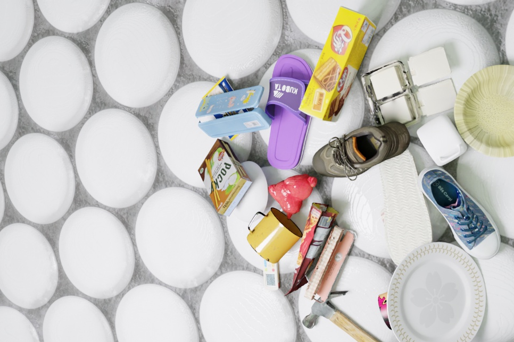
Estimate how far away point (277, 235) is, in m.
1.09
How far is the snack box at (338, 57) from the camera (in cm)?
105.5
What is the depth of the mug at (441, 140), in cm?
99.8
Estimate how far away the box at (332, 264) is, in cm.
112.8
